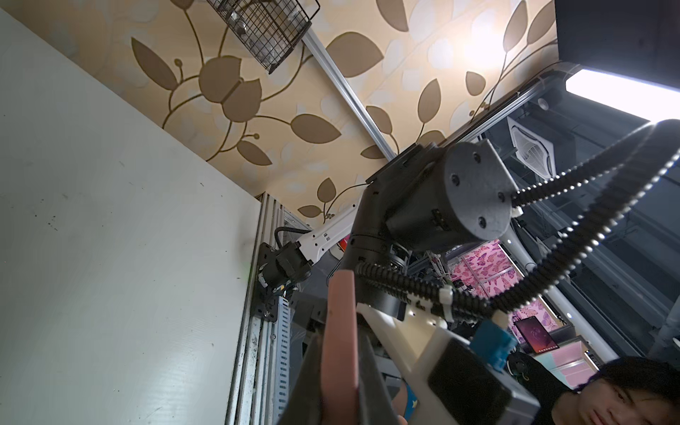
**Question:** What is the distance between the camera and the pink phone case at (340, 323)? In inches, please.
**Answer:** I'd estimate 3.0 inches.

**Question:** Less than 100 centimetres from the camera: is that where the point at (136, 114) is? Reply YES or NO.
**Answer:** YES

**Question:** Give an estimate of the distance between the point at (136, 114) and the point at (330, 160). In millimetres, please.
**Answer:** Somewhere around 505 millimetres.

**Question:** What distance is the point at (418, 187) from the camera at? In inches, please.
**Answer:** About 6.4 inches.

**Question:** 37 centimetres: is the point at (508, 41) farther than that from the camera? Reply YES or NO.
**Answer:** YES

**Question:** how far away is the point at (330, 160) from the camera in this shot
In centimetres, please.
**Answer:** I'd estimate 78.8 centimetres.

